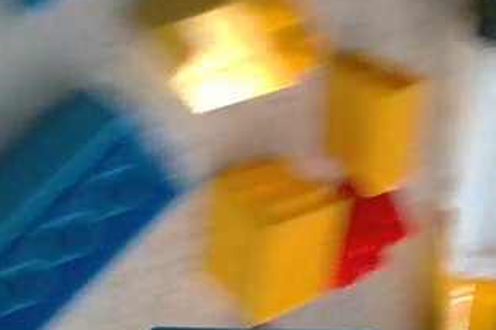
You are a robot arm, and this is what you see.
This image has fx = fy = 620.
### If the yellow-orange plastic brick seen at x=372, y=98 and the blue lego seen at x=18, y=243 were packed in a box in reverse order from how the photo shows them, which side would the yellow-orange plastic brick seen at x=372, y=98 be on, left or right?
left

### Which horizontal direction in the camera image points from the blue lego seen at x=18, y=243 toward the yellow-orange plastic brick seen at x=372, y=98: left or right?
right

